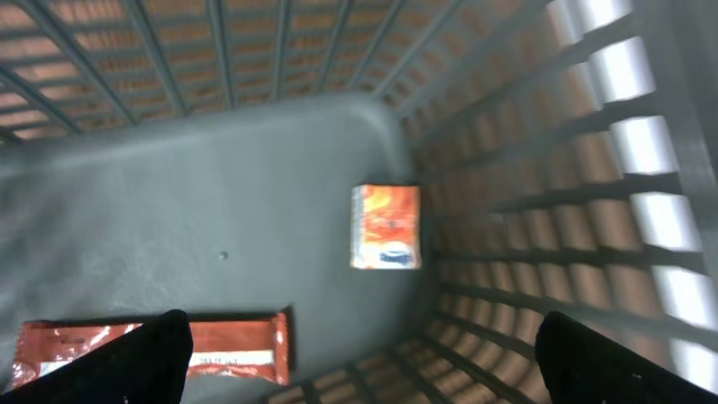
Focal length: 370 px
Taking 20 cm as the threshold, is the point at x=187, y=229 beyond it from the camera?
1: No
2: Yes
2: Yes
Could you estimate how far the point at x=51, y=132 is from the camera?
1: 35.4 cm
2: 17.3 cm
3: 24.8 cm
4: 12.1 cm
3: 24.8 cm
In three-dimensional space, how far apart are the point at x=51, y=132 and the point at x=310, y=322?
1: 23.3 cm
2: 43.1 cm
1: 23.3 cm
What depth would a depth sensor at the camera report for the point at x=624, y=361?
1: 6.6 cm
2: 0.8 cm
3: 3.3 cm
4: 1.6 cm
1: 6.6 cm
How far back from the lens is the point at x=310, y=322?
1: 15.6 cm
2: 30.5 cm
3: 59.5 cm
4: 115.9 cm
2: 30.5 cm
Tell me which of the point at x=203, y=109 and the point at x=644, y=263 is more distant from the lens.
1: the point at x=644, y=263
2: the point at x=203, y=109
2: the point at x=203, y=109
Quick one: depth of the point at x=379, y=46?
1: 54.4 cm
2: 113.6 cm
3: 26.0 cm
3: 26.0 cm
